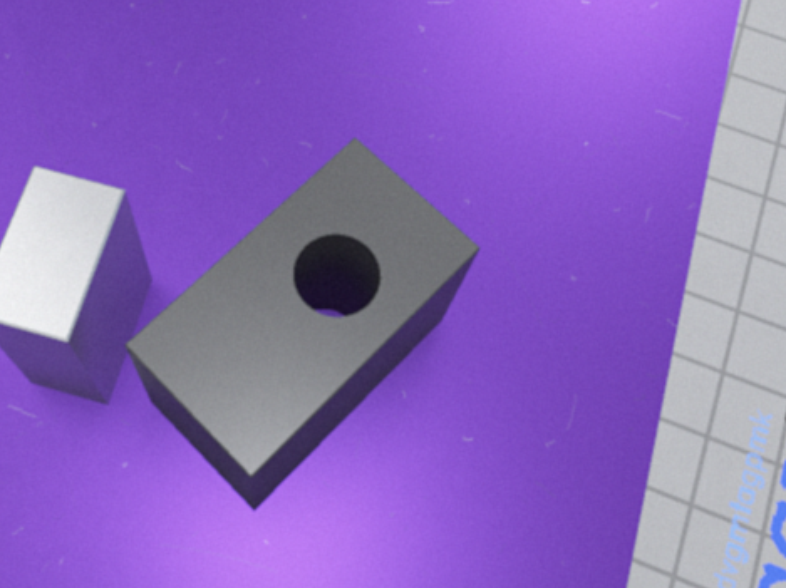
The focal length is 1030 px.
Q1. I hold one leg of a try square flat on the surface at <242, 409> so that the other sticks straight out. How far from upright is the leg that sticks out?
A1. Roughly 0 degrees

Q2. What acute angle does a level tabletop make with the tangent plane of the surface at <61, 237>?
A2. Roughly 0 degrees

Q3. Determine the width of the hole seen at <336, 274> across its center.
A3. Roughly 1.1 in

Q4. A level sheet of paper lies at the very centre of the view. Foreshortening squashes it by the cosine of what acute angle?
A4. Roughly 20 degrees

